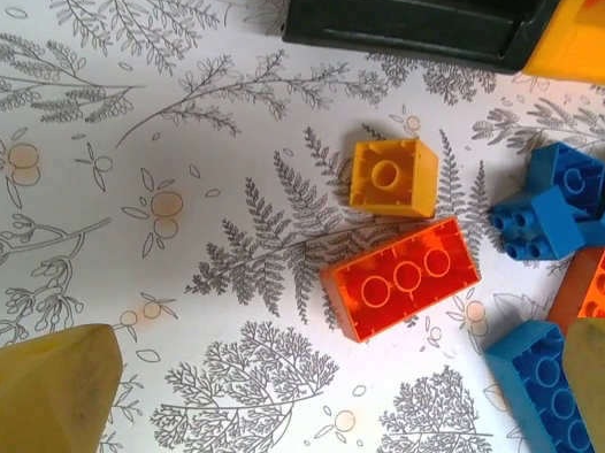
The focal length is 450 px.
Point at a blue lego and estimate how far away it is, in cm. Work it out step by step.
Position in the image: (537, 225)
Edge pixels: (504, 243), (573, 208)
Apparent size = sqrt((573 - 504)**2 + (243 - 208)**2) = 77 px
True size ~ 3.7 cm
Distance = focal length * true size / apparent size = 450 * 3.7 / 77 = 21.6 cm
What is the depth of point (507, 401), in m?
0.216
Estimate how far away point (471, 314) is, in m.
0.222
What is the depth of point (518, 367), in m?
0.203
